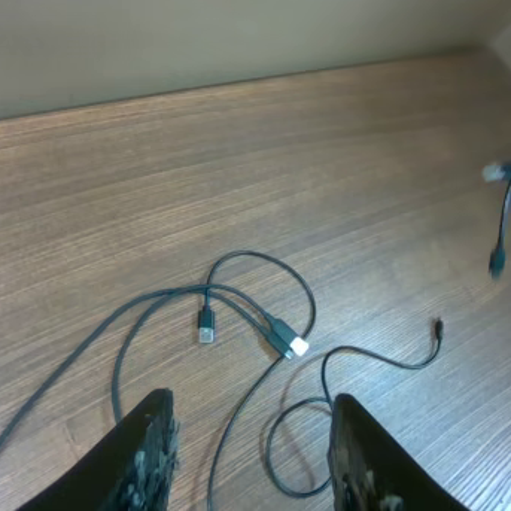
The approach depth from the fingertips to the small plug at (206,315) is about 30.1 cm.
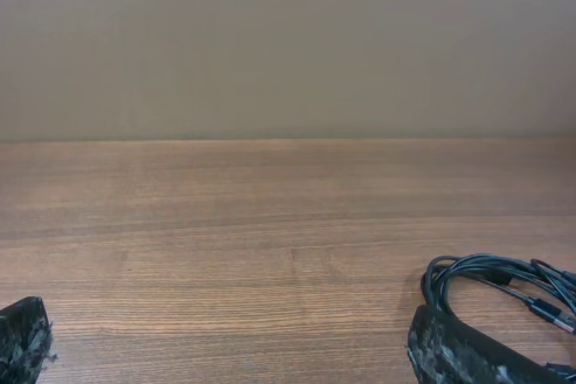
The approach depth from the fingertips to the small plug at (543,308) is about 16.3 cm.
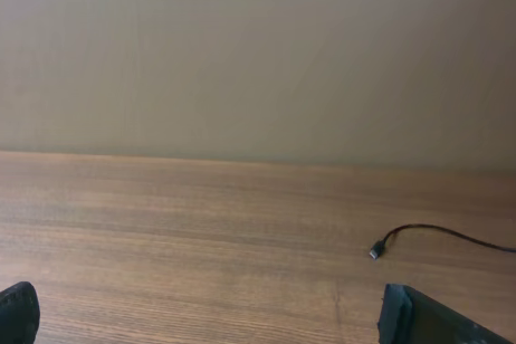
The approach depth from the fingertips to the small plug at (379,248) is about 26.0 cm.
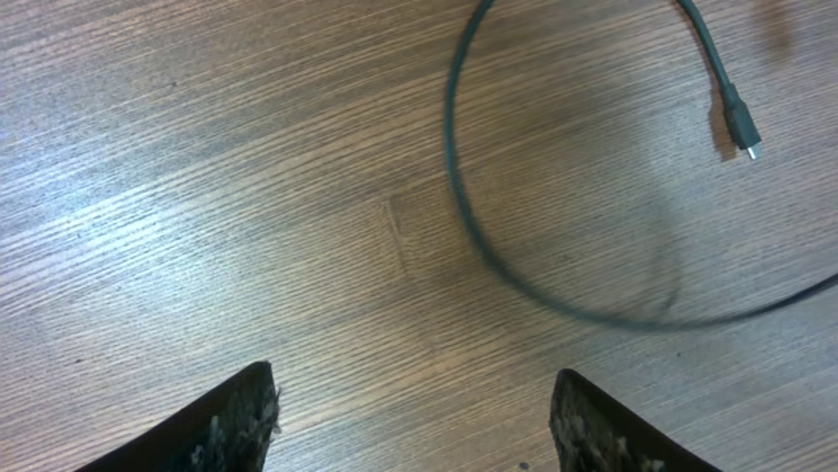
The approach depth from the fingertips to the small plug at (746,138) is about 15.2 cm.
